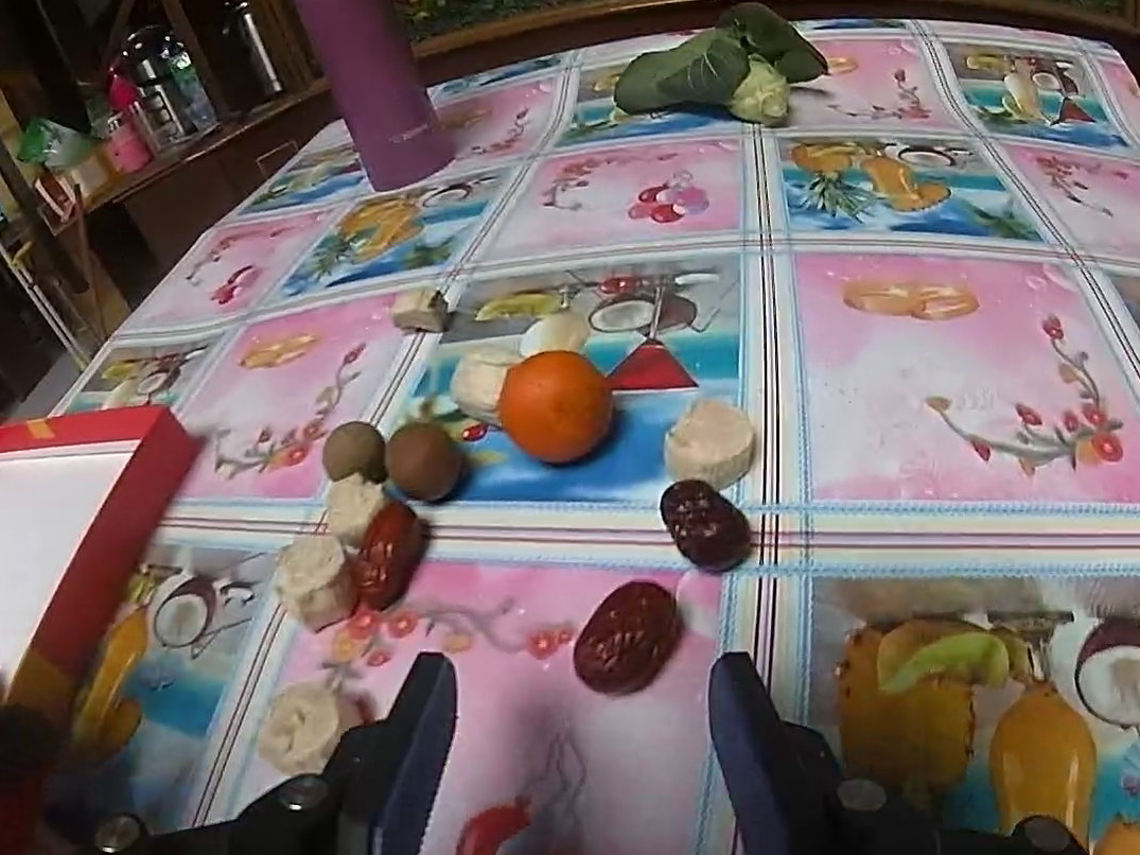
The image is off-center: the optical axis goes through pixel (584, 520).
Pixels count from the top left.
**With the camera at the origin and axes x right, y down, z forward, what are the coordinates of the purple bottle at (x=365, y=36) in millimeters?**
-140, -308, 328

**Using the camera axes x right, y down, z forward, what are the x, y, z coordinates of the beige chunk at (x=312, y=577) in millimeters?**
-76, 20, 176

